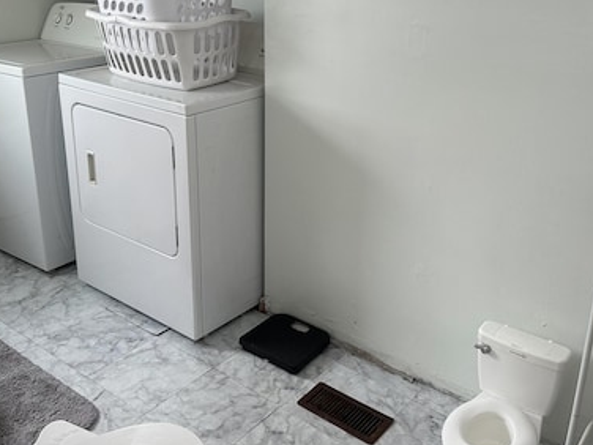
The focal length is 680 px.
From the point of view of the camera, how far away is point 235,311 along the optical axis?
2757mm

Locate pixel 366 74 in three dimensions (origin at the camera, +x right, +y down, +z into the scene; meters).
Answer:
(0.23, -0.48, 2.19)

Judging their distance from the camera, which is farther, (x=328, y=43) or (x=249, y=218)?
(x=249, y=218)

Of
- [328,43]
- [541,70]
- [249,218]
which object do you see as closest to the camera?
[541,70]

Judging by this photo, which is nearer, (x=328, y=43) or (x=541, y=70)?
(x=541, y=70)

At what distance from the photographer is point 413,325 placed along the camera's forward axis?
2.39m

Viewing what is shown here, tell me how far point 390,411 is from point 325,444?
0.26m

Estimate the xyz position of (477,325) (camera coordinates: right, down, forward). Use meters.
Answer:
(0.57, 0.32, 2.23)

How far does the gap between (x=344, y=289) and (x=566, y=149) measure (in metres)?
0.99

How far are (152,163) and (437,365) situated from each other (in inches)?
47.8

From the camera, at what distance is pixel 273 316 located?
277cm

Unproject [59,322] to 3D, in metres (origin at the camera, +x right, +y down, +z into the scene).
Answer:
(-0.95, 0.40, 2.75)

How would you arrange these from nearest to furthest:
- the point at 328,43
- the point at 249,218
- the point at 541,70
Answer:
1. the point at 541,70
2. the point at 328,43
3. the point at 249,218

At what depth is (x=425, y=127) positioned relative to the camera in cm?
211

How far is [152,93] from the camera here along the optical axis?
2401 millimetres

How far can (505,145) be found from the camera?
6.47 feet

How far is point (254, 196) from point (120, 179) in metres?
0.52

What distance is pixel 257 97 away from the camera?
98.8 inches

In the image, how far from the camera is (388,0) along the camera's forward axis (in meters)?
2.05

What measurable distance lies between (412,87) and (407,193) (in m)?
0.35

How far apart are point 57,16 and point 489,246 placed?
241cm

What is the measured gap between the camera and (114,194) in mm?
2655
